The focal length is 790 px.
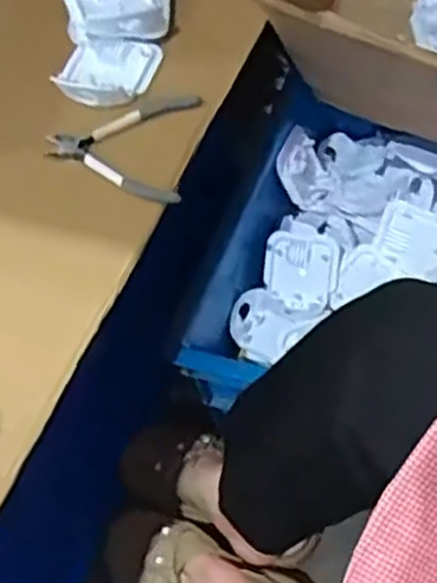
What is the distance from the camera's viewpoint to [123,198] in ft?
2.372

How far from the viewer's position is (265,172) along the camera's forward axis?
968 mm

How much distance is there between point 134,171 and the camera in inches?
28.61

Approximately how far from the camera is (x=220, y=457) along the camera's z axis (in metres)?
0.884

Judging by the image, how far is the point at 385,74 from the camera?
2.479 feet

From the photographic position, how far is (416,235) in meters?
0.942

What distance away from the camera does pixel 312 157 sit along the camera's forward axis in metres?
1.011

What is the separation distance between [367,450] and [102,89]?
1.365 ft

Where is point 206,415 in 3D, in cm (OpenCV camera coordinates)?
(-1.1, 14.6, 93.3)

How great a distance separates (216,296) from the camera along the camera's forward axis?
0.988m

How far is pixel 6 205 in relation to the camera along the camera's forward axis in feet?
2.477

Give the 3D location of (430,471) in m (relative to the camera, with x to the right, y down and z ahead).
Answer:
(0.142, 0.120, 0.506)

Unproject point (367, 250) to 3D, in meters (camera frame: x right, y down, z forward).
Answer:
(0.183, -0.049, 0.948)
